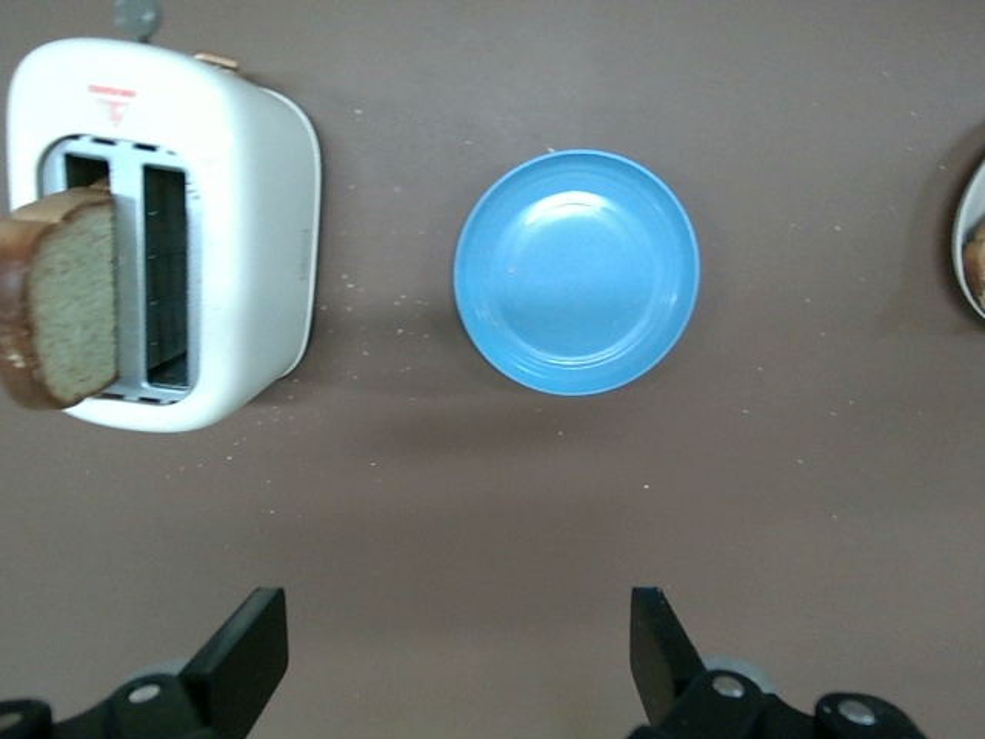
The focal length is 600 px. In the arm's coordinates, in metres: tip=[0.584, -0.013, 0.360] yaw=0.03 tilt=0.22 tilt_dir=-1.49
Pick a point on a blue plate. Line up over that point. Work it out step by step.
Blue plate: pixel (576, 260)
Spot straight below the gripper: (479, 324)
Gap right in the image ≈ 0.083 m
Gap up in the image ≈ 0.050 m
Image right, in the arm's axes = (cos(yaw), sin(yaw)) = (cos(0.03), sin(0.03)) = (1.000, 0.030)
Image up, in the arm's axes = (-sin(yaw), cos(yaw)) = (-0.030, 1.000)
Move = gap right × image right + gap up × image up = 0.083 × (1.000, 0.030) + 0.050 × (-0.030, 1.000) = (0.082, 0.052) m
New position = tip + move = (0.584, -0.013) + (0.082, 0.052) = (0.666, 0.039) m
Distance to move = √(0.082² + 0.052²) = 0.097 m
Lined up already (within 0.02 m)? 0.097 ≥ 0.02, so no
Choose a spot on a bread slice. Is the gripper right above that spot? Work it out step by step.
Bread slice: pixel (56, 239)
Spot straight below the gripper: (479, 324)
Gap right in the image ≈ -0.199 m
Gap up in the image ≈ 0.091 m
Image right, in the arm's axes = (cos(yaw), sin(yaw)) = (cos(0.03), sin(0.03)) = (1.000, 0.030)
Image up, in the arm's axes = (-sin(yaw), cos(yaw)) = (-0.030, 1.000)
Move = gap right × image right + gap up × image up = -0.199 × (1.000, 0.030) + 0.091 × (-0.030, 1.000) = (-0.202, 0.085) m
New position = tip + move = (0.584, -0.013) + (-0.202, 0.085) = (0.382, 0.072) m
Distance to move = √((-0.202)² + 0.085²) = 0.219 m
Lined up (within 0.02 m)? 0.219 ≥ 0.02, so no
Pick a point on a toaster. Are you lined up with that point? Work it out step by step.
Toaster: pixel (210, 160)
Spot straight below the gripper: (479, 324)
Gap right in the image ≈ -0.142 m
Gap up in the image ≈ 0.127 m
Image right, in the arm's axes = (cos(yaw), sin(yaw)) = (cos(0.03), sin(0.03)) = (1.000, 0.030)
Image up, in the arm's axes = (-sin(yaw), cos(yaw)) = (-0.030, 1.000)
Move = gap right × image right + gap up × image up = -0.142 × (1.000, 0.030) + 0.127 × (-0.030, 1.000) = (-0.146, 0.123) m
New position = tip + move = (0.584, -0.013) + (-0.146, 0.123) = (0.438, 0.110) m
Distance to move = √((-0.146)² + 0.123²) = 0.191 m
Lined up (within 0.02 m)? 0.191 ≥ 0.02, so no
